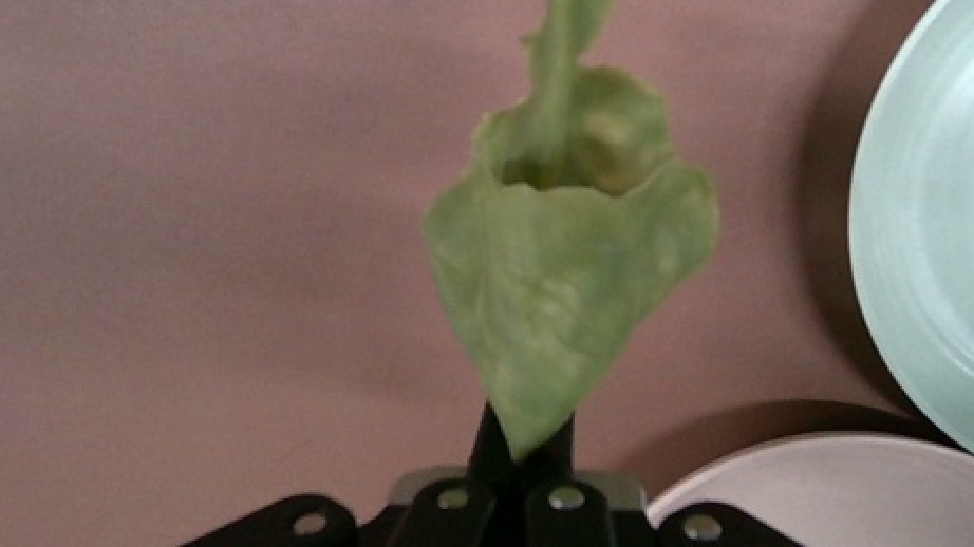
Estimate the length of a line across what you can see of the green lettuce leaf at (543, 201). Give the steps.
True size ~ 4.7 cm
Endpoints: (427, 246), (674, 151)
Size in pixels = sqrt((674 - 427)**2 + (246 - 151)**2) = 265 px
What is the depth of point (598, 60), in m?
0.271
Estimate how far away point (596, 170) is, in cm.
13.6
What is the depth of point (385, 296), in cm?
29.1
